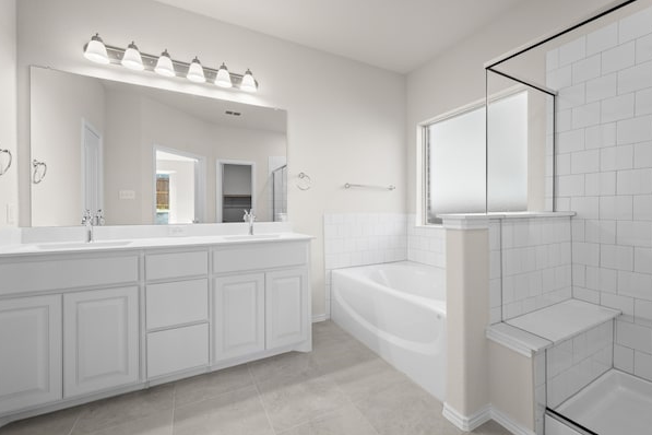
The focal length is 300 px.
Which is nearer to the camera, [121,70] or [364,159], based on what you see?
[121,70]

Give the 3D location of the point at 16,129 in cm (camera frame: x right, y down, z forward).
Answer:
(-193, -55, 191)

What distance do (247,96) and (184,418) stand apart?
92.1 inches

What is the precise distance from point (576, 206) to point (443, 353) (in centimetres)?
125

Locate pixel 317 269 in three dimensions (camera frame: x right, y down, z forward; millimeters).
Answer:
(-80, 508, 2923)

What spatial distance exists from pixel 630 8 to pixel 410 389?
7.93 feet

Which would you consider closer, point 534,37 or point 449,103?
point 534,37

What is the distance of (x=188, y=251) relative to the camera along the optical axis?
1907 millimetres

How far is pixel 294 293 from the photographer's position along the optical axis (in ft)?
7.34

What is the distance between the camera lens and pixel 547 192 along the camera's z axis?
201 cm

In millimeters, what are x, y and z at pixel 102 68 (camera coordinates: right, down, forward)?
(-1574, -1052, 2131)

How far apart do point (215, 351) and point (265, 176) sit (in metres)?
1.43

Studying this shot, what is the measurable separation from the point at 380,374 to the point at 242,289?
3.56 feet

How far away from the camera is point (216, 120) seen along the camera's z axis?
2526 mm

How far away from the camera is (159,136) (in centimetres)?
231

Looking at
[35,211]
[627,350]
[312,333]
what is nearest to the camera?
[627,350]

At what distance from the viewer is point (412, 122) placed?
3347 mm

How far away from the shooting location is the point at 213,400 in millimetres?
1737

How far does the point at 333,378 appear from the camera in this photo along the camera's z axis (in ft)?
6.35

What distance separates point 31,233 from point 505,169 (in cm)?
326

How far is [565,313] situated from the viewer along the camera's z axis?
5.38ft

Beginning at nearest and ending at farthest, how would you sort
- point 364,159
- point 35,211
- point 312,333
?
point 35,211
point 312,333
point 364,159

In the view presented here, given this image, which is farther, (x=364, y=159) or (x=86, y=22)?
(x=364, y=159)
